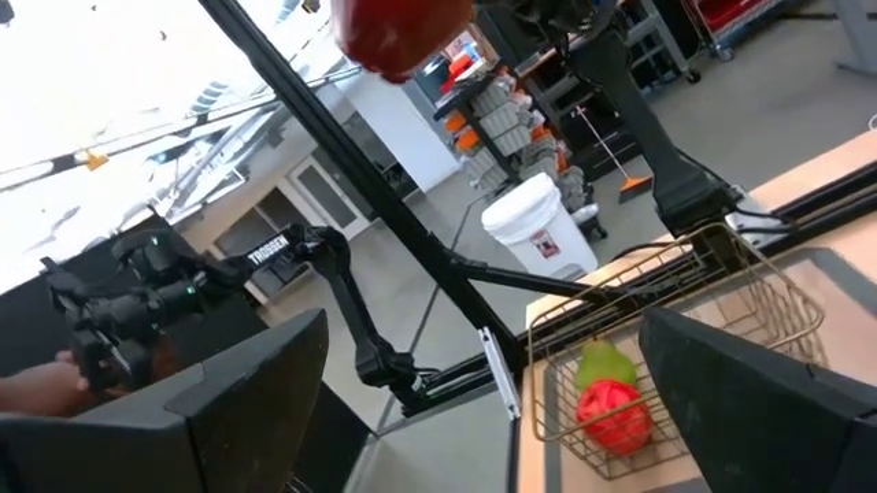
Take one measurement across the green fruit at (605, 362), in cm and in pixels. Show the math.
Physical size ≈ 6.4 cm
Endpoints: (578, 365), (630, 361)
Size in the image = sqrt((630 - 578)^2 + (365 - 361)^2) = 52 px
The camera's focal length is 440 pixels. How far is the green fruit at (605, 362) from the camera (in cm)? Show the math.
Depth = focal length * physical size / size in the image = 440 * 6.4 / 52 = 54.2 cm
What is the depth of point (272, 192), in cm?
476.0
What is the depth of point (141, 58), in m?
3.176
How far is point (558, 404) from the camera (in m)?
0.647
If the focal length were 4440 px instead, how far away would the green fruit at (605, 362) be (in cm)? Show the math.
Depth = focal length * physical size / size in the image = 4440 * 6.4 / 52 = 546.5 cm
